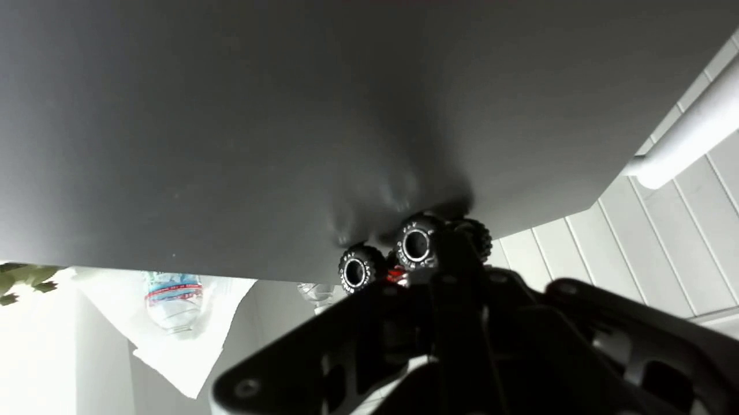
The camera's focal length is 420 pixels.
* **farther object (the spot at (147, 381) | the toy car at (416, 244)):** the spot at (147, 381)
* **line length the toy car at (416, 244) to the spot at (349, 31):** 0.132 metres
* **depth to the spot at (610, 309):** 0.109 metres
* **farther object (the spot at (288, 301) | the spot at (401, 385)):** the spot at (288, 301)
